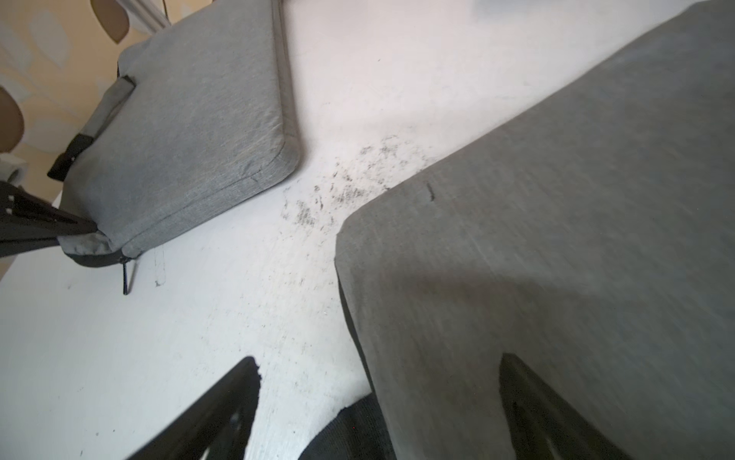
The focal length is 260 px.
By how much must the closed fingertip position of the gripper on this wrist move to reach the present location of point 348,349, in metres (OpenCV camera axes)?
(-0.014, 0.032, 0.092)

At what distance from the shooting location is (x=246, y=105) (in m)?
0.298

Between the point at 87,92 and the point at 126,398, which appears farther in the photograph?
the point at 87,92

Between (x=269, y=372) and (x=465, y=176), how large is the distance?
202 mm

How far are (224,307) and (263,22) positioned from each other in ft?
1.236

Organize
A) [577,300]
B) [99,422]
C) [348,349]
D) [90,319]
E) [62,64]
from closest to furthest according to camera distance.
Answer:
[577,300]
[348,349]
[99,422]
[90,319]
[62,64]

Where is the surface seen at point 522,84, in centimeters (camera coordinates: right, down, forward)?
(13.9, -11.9, 23.0)

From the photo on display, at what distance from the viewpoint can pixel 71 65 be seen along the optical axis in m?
0.468

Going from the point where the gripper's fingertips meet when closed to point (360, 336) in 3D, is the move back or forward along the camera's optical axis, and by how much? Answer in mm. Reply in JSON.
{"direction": "forward", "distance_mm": 68}

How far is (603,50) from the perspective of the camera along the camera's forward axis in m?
0.217

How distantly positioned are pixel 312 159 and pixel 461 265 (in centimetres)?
19.2

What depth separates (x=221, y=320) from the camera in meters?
0.235

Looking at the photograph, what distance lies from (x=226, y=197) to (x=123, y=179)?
6.35 inches

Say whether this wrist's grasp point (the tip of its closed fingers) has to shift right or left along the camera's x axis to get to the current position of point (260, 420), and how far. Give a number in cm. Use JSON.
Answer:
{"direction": "left", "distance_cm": 8.0}

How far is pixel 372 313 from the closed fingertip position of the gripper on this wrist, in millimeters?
70

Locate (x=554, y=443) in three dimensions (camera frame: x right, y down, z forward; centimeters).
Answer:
(5.0, 5.4, 6.9)

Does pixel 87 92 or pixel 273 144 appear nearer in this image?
pixel 273 144

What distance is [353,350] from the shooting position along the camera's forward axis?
0.613 ft

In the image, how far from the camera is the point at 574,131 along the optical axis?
0.166 meters

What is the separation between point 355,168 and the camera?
0.256m

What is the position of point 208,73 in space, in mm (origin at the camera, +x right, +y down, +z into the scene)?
(-221, -201, 358)

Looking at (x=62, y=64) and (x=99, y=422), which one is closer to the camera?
(x=99, y=422)

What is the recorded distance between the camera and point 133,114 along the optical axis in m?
0.378

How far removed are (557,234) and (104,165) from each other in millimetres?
507

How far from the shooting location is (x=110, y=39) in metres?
0.510

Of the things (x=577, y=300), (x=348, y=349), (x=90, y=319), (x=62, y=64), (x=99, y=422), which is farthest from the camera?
(x=62, y=64)

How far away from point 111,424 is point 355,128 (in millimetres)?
344
